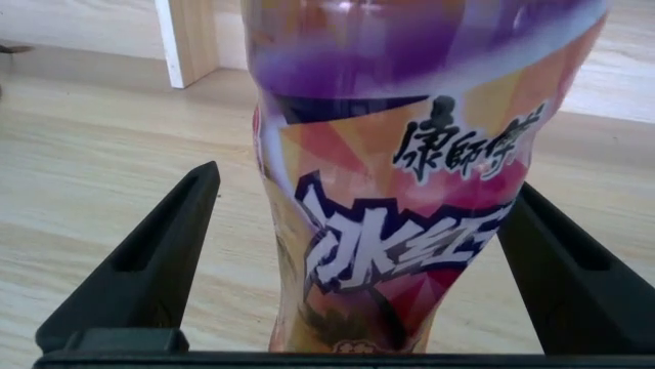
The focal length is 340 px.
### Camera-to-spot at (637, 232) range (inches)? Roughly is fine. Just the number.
11

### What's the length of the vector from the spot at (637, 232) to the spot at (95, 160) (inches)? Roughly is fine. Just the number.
18

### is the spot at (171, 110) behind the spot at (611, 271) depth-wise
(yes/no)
Yes.

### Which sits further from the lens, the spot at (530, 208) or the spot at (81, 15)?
spot at (81, 15)

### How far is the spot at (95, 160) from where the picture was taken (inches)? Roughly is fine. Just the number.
12

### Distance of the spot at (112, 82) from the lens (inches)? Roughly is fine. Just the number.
18

